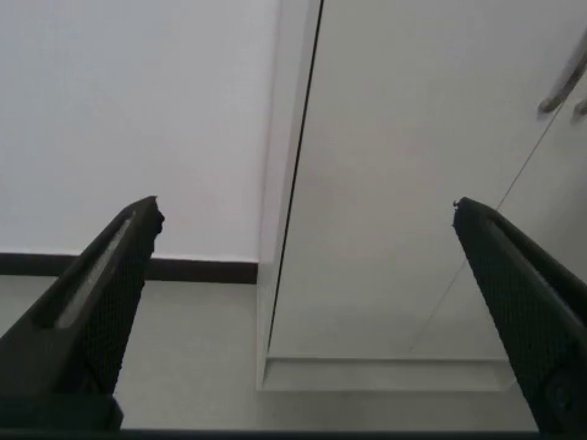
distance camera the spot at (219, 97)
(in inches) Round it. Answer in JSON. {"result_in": 28}
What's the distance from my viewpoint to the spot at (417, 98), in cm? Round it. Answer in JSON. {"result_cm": 42}
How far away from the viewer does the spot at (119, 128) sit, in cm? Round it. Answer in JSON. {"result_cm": 73}
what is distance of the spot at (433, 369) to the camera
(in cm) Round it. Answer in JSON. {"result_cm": 95}
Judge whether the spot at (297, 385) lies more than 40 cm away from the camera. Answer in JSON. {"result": true}
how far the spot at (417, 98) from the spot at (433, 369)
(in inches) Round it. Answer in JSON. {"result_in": 29}
